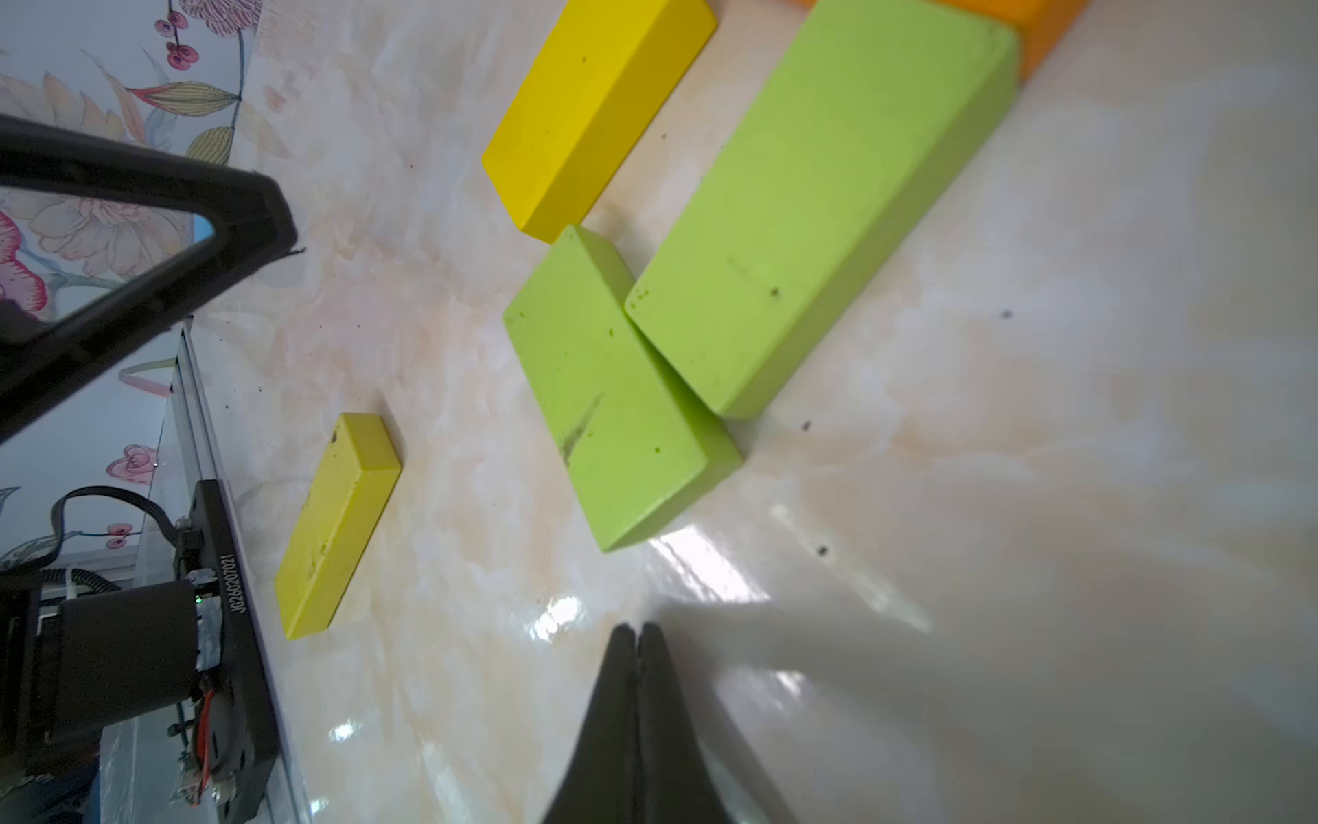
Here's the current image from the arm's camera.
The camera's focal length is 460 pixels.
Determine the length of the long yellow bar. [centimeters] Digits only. 9.4
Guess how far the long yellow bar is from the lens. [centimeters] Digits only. 16.5
